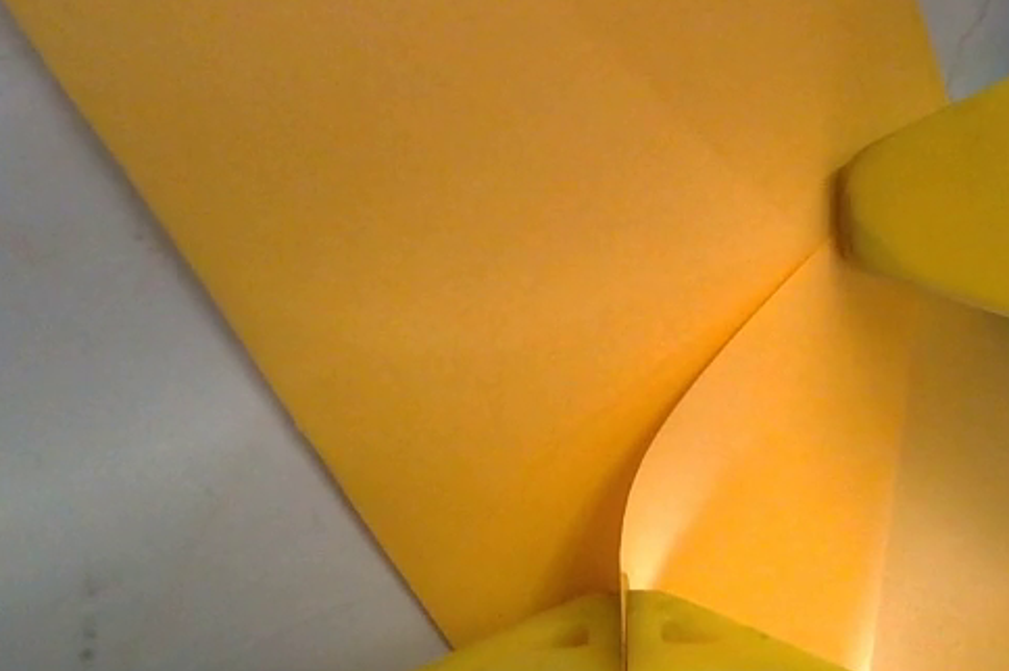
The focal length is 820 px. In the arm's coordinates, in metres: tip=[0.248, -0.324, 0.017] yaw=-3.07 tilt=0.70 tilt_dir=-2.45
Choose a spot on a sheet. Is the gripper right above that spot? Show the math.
Sheet: pixel (468, 207)
Spot straight below the gripper: (614, 628)
Error right in the picture ≈ -0.018 m
Error up in the picture ≈ 0.048 m
Picture right, in the arm's axes = (cos(yaw), sin(yaw)) = (cos(-3.07), sin(-3.07)) = (-0.997, -0.072)
Picture up, in the arm's axes = (-sin(yaw), cos(yaw)) = (0.072, -0.997)
Move = error right × picture right + error up × picture up = -0.018 × (-0.997, -0.072) + 0.048 × (0.072, -0.997) = (0.021, -0.047) m
New position = tip + move = (0.248, -0.324) + (0.021, -0.047) = (0.269, -0.371) m
Distance to move = √(0.021² + (-0.047)²) = 0.051 m
Lined up (within 0.02 m)? 0.051 ≥ 0.02, so no
